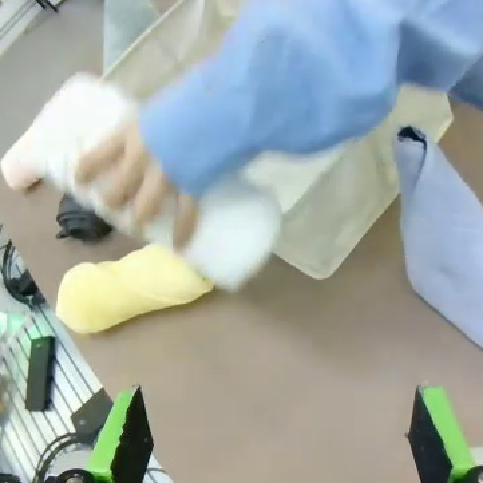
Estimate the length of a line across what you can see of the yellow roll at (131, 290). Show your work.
Actual span ≈ 7.6 cm
Edge pixels: (121, 260), (139, 315)
Span in pixels = √((139 - 121)² + (315 - 260)²) = 58 px
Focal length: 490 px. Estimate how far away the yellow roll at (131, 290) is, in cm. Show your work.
Depth = focal length × actual span / span in pixels = 490 × 7.6 / 58 = 64.2 cm
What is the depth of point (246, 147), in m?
0.329
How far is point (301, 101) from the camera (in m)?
0.309
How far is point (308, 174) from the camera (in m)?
0.623
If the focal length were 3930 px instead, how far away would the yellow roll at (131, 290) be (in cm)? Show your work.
Depth = focal length × actual span / span in pixels = 3930 × 7.6 / 58 = 515.0 cm
